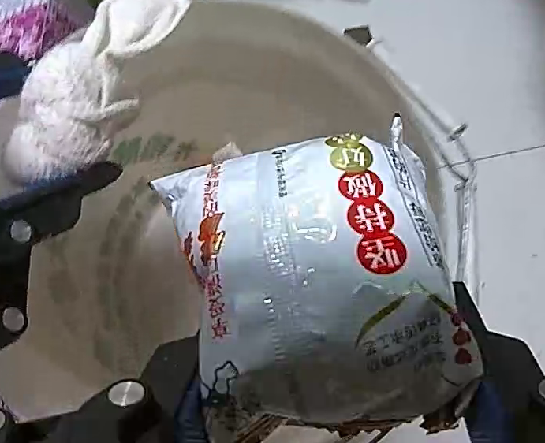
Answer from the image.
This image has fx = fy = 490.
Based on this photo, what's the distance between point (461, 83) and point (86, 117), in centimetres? Looks like 84.6 centimetres.
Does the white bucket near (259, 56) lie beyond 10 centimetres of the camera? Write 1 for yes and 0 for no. 1
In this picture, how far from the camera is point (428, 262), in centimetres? 8.5 centimetres, roughly.
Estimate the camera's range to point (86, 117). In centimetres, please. It's 14.6 centimetres away.
